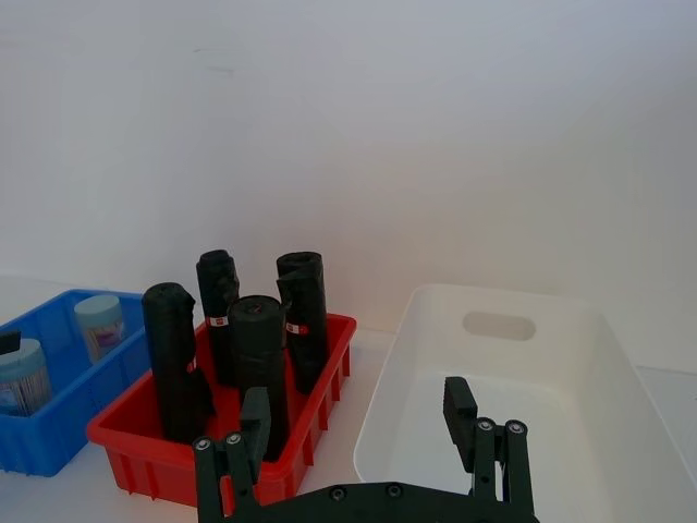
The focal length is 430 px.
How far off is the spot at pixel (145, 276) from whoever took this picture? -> 713 mm
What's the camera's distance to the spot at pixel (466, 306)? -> 494 mm
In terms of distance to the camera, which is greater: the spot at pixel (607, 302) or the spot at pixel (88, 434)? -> The spot at pixel (607, 302)
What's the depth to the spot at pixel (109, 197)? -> 670 mm
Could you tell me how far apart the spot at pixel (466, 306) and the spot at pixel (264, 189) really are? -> 312 mm
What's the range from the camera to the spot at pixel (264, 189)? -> 594 mm
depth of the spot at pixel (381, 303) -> 613 mm
